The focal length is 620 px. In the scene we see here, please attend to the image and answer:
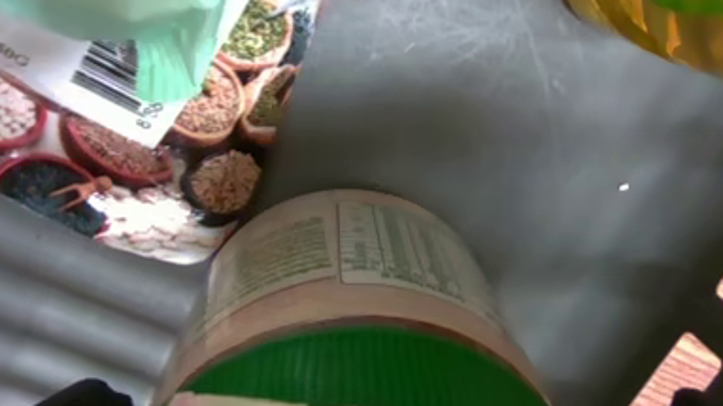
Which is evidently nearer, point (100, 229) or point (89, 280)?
point (100, 229)

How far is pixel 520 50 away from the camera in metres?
0.131

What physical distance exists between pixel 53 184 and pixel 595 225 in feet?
0.386

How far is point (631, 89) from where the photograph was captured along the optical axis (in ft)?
0.441

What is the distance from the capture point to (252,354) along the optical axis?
86mm

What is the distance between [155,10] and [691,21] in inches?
2.98

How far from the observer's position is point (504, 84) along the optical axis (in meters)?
0.133

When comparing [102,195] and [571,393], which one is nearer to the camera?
[102,195]

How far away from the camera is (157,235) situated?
12.9 centimetres

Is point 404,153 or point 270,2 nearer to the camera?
point 270,2

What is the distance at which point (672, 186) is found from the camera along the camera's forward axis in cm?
14.1

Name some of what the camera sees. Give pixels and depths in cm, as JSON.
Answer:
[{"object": "green lid", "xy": [348, 371], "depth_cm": 7.9}]

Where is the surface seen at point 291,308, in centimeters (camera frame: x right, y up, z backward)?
(-1.0, -1.6, -9.4)

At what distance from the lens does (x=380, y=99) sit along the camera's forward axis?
5.26 inches

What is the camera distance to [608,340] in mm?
151

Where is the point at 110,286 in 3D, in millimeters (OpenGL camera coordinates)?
(-59, -19, -146)

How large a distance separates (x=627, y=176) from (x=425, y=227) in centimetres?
5.2

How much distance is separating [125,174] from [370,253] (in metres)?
0.051
